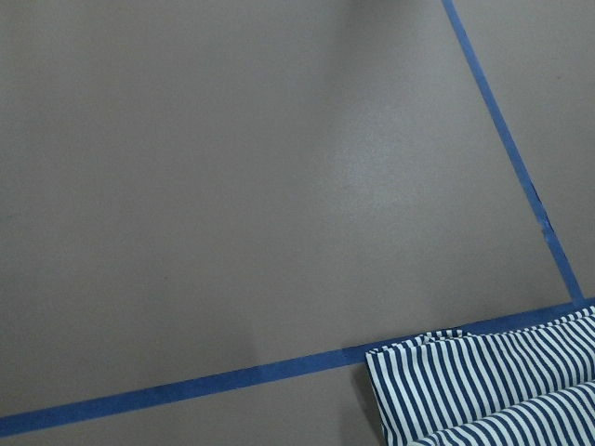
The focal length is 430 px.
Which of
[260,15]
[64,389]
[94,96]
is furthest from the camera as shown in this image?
[260,15]

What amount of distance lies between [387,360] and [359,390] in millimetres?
24

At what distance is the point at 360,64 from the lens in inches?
13.54

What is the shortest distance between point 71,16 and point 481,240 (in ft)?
1.13

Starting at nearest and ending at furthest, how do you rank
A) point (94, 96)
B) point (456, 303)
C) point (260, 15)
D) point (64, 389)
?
1. point (64, 389)
2. point (456, 303)
3. point (94, 96)
4. point (260, 15)

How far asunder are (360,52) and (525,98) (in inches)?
5.54

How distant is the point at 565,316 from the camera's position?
28.5cm

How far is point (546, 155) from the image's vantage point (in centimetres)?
33.4

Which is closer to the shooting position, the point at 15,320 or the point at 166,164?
the point at 15,320

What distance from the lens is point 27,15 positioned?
0.32m

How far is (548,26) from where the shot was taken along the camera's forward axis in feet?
1.27

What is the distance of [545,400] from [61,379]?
0.27m

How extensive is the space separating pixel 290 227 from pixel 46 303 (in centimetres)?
15.1

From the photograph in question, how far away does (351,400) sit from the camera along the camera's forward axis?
249mm

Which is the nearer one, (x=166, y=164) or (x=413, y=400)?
(x=413, y=400)

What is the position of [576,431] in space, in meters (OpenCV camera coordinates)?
(0.149, 0.110, 0.229)

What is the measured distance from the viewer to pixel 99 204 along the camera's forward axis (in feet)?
0.90

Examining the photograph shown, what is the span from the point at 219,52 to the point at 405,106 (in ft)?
0.49

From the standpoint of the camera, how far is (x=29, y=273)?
0.25m

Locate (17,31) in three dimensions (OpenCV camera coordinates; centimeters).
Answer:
(-20.6, -14.3, 31.5)

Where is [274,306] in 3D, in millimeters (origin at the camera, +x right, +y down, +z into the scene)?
(-14, 49, 263)

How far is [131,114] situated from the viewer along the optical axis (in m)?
0.30

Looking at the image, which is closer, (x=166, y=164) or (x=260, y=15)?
(x=166, y=164)
